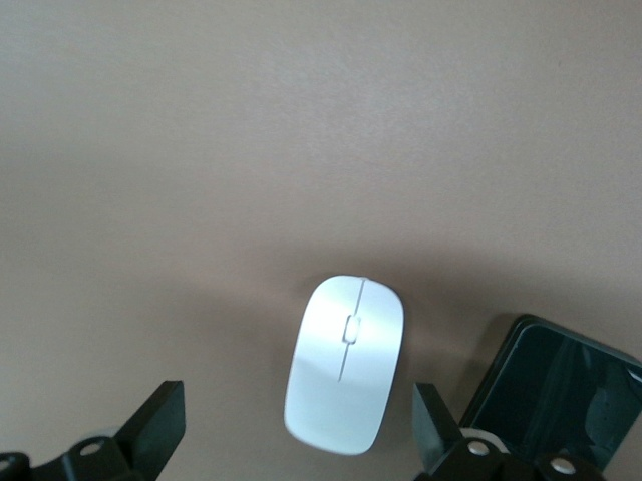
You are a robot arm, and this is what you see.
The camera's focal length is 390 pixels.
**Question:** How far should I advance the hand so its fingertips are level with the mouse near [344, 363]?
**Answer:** around 2.3 inches

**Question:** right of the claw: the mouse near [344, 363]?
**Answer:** yes

